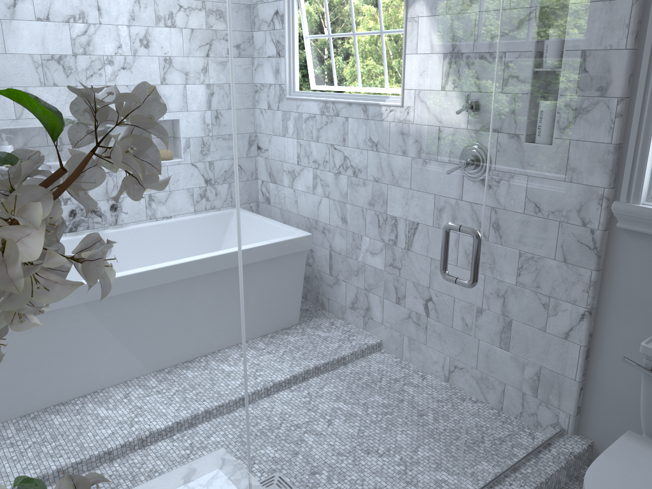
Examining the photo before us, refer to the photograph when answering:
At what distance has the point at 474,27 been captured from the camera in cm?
454

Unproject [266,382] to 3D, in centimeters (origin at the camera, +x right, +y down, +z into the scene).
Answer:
(-37, 87, 356)

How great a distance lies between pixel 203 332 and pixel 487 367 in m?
1.98

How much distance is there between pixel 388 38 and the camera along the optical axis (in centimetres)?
485

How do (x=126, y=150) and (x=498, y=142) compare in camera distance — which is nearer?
(x=126, y=150)

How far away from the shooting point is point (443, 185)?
13.8 feet

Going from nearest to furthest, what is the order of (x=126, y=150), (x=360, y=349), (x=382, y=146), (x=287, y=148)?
(x=126, y=150), (x=360, y=349), (x=382, y=146), (x=287, y=148)

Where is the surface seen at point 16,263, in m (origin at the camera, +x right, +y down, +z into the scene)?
(-0.24, 0.01, 0.43)

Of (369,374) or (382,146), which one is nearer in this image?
(369,374)

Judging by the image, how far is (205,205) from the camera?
4937 millimetres

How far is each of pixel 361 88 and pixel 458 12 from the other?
98 centimetres

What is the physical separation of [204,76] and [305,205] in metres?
1.62

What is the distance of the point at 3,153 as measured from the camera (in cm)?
50

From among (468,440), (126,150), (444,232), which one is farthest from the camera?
(468,440)

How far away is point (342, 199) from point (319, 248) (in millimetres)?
432

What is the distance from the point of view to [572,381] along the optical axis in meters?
2.34

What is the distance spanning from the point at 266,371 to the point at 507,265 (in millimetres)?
1842

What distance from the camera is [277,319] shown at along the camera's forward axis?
13.6 ft

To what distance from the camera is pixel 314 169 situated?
188 inches

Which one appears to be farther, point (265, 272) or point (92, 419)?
point (265, 272)

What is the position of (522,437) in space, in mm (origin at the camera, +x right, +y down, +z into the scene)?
(1383, 1356, 3975)

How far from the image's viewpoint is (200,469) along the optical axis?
1.06m

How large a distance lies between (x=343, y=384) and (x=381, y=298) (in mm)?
762
